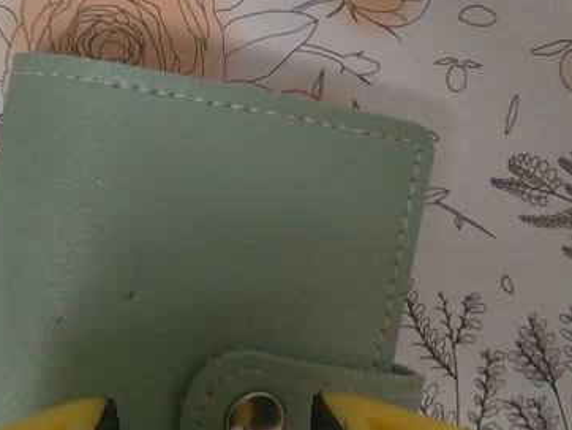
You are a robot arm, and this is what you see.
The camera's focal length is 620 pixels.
Operator: How distant is the green card holder located at (176, 239) from pixel (67, 89)?
Robot: 29 millimetres
Operator: Please tell me the depth of the green card holder located at (176, 239) as seen from the camera.
Robot: 97 millimetres
Operator: Ranking pixel (67, 89) and pixel (414, 49) by distance from the camera, which comes out farther?
Robot: Pixel (414, 49)
Operator: Please tell me the depth of pixel (391, 255) as seen from the camera.
Robot: 108 millimetres
Operator: Estimate the camera's range to pixel (79, 369).
Robot: 97 millimetres
Operator: From the camera, how far is pixel (274, 266)?
Robot: 101 millimetres
